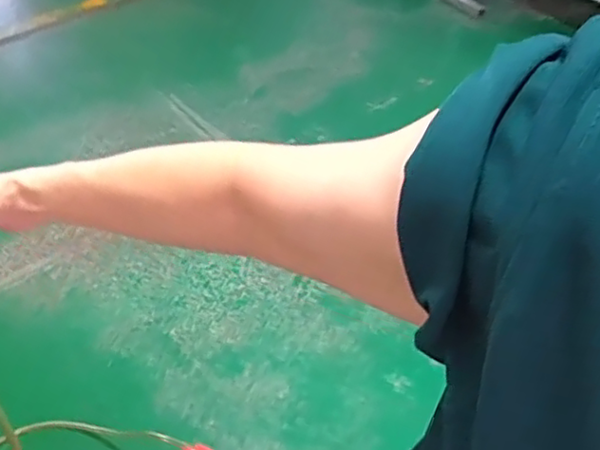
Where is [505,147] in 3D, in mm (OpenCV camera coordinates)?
(56, -21, 189)

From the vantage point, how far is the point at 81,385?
1.45 m

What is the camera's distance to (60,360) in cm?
147.4

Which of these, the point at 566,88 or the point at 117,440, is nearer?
the point at 566,88

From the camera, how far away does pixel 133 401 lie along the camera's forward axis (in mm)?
1459

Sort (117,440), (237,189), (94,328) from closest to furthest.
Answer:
1. (237,189)
2. (117,440)
3. (94,328)

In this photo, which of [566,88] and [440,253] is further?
[440,253]

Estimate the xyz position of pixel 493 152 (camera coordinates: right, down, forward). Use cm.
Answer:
(5.4, -2.0, 19.3)

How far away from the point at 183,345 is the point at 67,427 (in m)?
0.35

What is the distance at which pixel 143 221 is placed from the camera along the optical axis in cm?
44.6

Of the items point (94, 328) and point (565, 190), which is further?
point (94, 328)

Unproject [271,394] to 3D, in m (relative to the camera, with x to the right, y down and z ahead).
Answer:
(-0.068, 0.399, 1.509)

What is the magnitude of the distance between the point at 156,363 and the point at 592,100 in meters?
1.49

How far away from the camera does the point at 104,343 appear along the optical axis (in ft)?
5.12

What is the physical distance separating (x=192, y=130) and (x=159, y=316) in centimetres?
82.7

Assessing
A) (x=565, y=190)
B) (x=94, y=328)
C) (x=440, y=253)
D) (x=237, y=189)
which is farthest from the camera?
(x=94, y=328)

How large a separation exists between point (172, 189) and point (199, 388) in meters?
1.18

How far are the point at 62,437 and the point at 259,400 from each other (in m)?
0.46

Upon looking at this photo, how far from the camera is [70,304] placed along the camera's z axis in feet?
5.53

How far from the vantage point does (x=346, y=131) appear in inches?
87.18

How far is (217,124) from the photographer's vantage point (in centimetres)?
226.7

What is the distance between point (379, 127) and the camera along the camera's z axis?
224.1 centimetres
